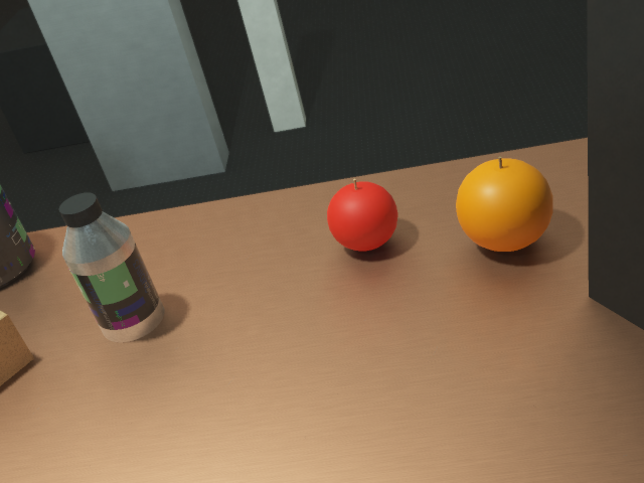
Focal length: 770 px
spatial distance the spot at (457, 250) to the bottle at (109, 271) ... 0.294 meters
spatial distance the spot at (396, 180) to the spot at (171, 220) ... 0.239 meters
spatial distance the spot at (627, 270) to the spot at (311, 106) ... 2.016 meters
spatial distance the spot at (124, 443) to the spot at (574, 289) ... 0.364 meters
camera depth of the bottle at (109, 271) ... 0.625 meters
